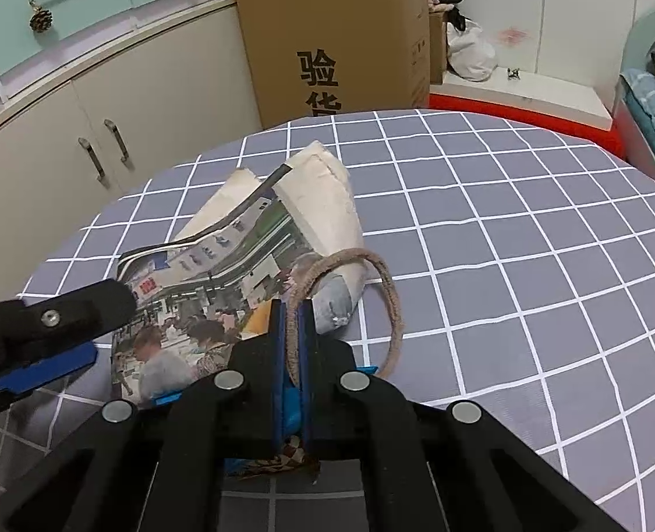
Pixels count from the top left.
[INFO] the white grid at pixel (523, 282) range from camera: 0.17 metres
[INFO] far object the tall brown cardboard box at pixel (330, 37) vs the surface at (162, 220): the tall brown cardboard box at pixel (330, 37)
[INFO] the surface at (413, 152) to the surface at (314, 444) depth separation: 0.18 metres
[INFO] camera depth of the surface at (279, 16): 0.74 metres
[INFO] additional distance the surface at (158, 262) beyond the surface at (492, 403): 0.04 metres
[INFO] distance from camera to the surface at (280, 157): 0.26 metres
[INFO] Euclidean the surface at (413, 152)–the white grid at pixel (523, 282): 0.13 metres
